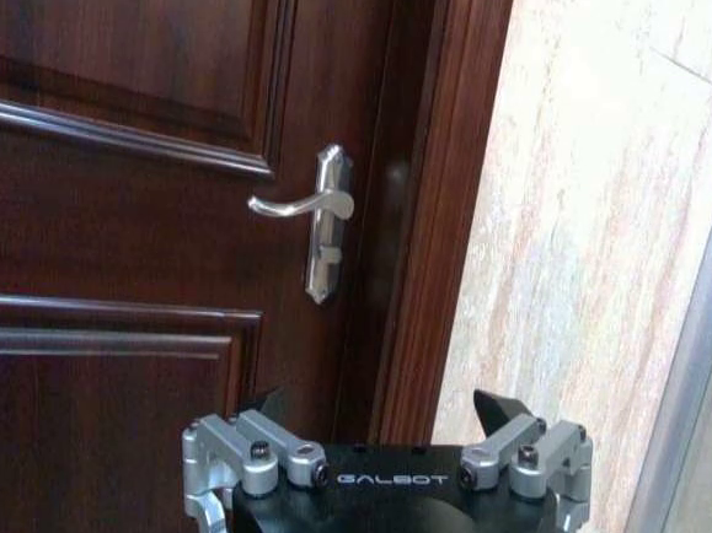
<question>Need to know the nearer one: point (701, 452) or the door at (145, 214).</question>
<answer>The door at (145, 214) is closer to the camera.</answer>
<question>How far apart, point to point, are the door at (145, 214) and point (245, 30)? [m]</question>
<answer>0.183 metres or so.</answer>
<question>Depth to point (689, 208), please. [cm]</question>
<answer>About 61.0 centimetres from the camera.</answer>
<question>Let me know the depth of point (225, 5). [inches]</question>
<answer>Somewhere near 16.5 inches.</answer>
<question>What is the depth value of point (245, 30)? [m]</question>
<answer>About 0.430 metres from the camera.</answer>
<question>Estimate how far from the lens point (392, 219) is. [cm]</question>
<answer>The depth is 46.1 centimetres.</answer>
